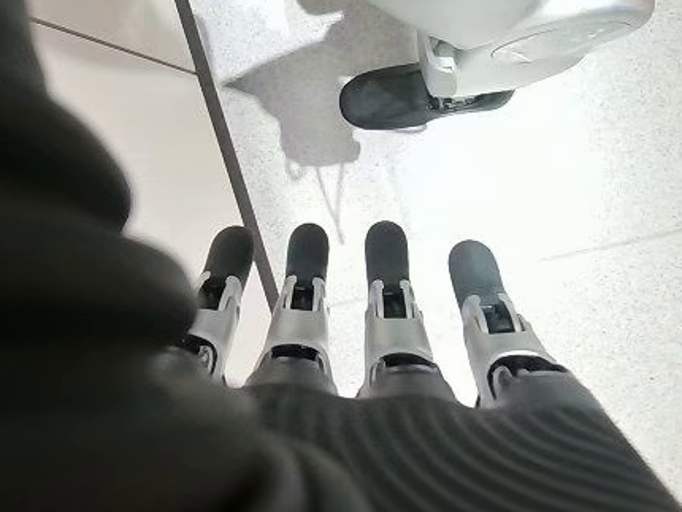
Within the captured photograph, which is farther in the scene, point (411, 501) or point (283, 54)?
point (283, 54)

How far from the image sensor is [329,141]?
508 mm

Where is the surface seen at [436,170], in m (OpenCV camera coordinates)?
(0.100, -0.090, 0.500)

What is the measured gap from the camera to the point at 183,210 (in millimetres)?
361

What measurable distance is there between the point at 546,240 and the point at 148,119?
1.285 feet

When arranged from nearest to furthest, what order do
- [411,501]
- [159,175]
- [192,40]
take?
[411,501] < [159,175] < [192,40]

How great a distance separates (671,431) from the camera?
0.52m

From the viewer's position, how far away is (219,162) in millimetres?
459

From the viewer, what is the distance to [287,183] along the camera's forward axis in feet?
1.70

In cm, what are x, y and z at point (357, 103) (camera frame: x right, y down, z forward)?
(1.6, -15.1, 46.4)

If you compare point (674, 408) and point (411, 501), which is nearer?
point (411, 501)

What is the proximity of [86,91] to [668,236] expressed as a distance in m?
0.53

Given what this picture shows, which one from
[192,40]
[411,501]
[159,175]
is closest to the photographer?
[411,501]

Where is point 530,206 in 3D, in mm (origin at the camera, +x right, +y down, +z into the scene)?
(190, -50, 490)

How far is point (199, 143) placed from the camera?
0.42 m

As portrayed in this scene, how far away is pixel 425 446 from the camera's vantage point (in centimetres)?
6.6

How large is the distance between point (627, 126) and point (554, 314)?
197 mm

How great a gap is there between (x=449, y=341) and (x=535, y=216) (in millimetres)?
158

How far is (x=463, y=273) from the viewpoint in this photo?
4.79 inches

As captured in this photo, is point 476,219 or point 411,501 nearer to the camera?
point 411,501

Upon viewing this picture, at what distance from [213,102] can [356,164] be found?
0.541ft

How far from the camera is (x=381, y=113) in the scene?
46.0 centimetres

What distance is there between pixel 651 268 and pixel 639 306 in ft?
0.13
